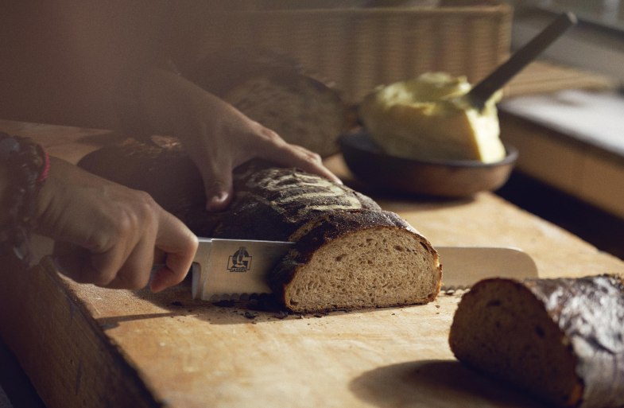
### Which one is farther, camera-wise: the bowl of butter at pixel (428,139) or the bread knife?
bowl of butter

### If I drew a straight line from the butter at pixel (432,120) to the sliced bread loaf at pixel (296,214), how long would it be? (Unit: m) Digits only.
0.25

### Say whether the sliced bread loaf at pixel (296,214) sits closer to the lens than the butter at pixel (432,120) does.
yes

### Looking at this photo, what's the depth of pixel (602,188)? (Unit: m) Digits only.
1.28

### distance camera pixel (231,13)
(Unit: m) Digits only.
1.25

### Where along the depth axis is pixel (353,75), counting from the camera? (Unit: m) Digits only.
1.33

